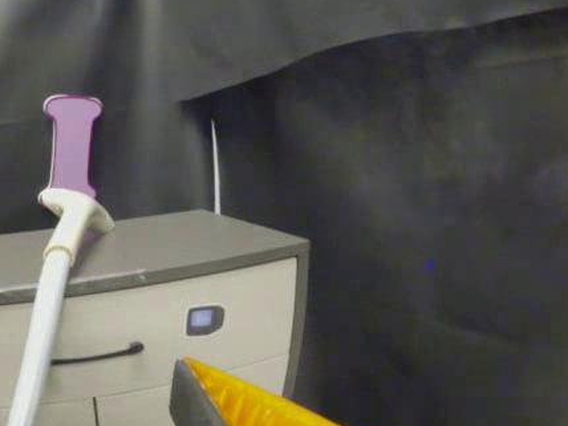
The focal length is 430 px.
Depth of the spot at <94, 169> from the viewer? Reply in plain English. It's about 94.3 centimetres away.
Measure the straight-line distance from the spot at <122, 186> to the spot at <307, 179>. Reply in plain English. Just about 47.5 centimetres.
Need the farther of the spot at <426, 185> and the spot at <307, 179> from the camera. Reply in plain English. The spot at <307, 179> is the farther one.
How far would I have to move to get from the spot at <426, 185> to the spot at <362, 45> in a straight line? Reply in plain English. That's roughly 24.1 centimetres.
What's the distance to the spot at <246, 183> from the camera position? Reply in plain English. 93.9 centimetres.
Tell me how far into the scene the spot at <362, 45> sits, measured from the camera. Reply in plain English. The spot at <362, 45> sits about 59.8 centimetres away.
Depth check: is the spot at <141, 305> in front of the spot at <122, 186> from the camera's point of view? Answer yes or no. Yes
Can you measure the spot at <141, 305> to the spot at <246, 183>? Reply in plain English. 57.3 centimetres
